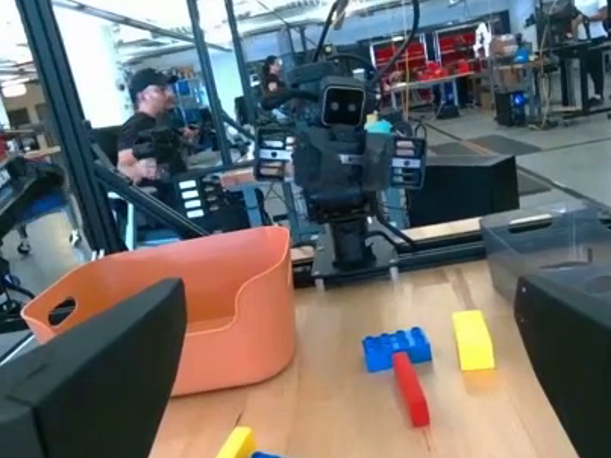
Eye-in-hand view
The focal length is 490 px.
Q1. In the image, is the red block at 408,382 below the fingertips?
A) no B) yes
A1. B

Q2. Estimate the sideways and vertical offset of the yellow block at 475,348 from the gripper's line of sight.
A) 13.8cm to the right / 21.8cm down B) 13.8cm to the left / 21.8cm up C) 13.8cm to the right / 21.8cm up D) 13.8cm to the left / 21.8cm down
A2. A

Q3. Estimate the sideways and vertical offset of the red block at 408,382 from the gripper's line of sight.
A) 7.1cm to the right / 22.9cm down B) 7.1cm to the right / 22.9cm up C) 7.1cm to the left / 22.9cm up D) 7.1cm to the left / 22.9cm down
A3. A

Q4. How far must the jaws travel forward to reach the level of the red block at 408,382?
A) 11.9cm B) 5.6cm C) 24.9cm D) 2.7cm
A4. C

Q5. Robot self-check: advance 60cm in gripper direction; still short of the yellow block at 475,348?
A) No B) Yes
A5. A

